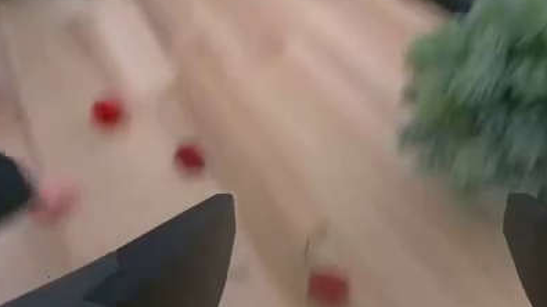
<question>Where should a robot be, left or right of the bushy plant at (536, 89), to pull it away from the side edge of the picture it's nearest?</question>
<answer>Left</answer>
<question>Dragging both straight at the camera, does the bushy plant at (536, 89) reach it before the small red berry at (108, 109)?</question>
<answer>Yes</answer>
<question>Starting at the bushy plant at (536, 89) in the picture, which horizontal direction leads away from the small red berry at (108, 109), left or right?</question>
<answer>Right</answer>
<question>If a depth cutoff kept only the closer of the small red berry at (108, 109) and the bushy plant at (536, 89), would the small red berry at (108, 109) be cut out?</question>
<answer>Yes</answer>
